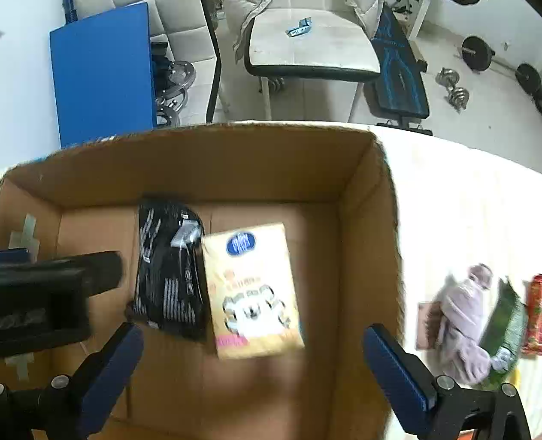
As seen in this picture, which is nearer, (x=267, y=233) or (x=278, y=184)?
(x=267, y=233)

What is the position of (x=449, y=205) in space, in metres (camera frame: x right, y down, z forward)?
(0.204, -0.022, 0.253)

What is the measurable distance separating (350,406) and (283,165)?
18.6cm

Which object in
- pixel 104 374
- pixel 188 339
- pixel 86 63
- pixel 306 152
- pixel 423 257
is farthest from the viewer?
pixel 86 63

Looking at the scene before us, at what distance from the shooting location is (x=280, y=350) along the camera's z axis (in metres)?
0.168

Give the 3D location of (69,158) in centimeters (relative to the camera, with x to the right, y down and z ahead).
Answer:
(-15.4, -5.4, 15.8)

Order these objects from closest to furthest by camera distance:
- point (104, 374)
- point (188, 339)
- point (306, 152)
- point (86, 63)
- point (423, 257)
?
point (104, 374)
point (306, 152)
point (188, 339)
point (423, 257)
point (86, 63)

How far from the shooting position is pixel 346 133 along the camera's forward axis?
0.487ft

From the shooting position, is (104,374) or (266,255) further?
(266,255)

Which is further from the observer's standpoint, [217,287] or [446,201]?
[446,201]

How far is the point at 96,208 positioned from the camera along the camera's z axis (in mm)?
249

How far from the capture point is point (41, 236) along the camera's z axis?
0.216 meters

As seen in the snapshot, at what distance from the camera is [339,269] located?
22.9 cm

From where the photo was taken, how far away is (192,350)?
0.212 meters

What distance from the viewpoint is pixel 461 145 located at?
0.276m

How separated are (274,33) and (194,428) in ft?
3.313

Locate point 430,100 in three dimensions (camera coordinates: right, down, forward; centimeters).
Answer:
(89.4, -69.2, 117.8)

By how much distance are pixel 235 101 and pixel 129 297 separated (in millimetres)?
1070

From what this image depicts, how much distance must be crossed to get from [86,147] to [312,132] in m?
0.156

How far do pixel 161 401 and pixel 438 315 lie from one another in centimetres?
29.4

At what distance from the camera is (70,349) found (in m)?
0.206

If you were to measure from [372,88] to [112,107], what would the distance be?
3.702ft

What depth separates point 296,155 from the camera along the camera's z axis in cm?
17.6
